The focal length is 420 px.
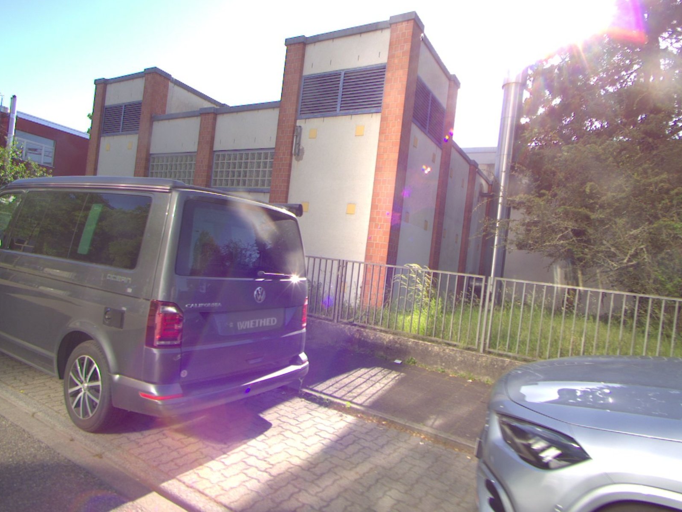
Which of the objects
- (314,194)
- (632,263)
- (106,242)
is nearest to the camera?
(106,242)

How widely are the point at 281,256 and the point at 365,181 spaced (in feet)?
17.7

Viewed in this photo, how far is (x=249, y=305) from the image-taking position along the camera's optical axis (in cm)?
341

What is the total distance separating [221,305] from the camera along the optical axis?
3175 mm

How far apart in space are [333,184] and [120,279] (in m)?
6.63

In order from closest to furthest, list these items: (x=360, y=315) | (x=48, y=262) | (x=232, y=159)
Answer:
(x=48, y=262), (x=360, y=315), (x=232, y=159)

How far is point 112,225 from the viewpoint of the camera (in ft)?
10.9

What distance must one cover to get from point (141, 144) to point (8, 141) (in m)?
21.9

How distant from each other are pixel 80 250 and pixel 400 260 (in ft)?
22.2

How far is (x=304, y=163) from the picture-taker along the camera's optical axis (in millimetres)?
9742

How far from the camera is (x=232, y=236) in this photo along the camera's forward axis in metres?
3.37

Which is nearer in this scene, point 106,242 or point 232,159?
point 106,242

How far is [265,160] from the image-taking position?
10.5 meters

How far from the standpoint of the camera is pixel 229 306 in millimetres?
3235

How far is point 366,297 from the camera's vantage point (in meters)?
8.35

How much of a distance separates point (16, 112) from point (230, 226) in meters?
36.0

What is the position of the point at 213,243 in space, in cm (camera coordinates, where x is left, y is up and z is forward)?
(95, 9, 315)

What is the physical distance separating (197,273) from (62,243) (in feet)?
5.02

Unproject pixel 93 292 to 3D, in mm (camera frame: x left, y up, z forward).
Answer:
(1887, -268, 3228)

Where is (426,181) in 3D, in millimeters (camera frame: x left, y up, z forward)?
(-2063, 1721, 10112)

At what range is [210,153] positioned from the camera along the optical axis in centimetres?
1135

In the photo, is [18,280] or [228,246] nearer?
[228,246]

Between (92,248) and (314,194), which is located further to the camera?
(314,194)
